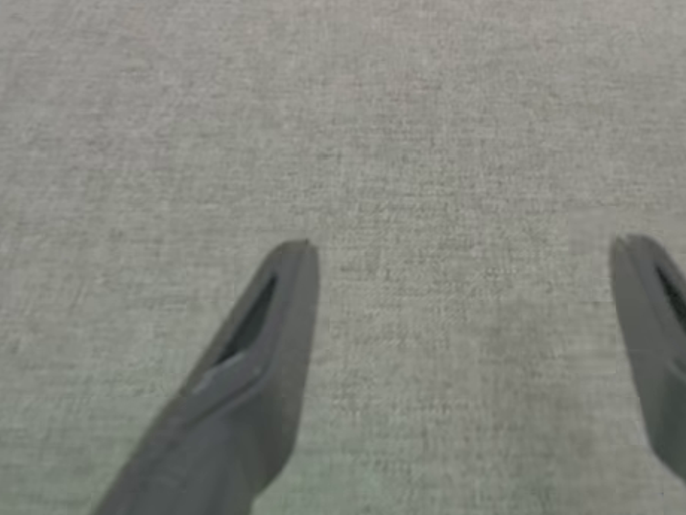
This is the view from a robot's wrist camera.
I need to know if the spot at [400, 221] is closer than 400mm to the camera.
Yes
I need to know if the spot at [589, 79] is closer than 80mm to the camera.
No
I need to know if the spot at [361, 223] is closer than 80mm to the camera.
No
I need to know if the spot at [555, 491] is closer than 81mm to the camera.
No
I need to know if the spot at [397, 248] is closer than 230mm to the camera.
Yes
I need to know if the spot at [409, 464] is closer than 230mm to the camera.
Yes
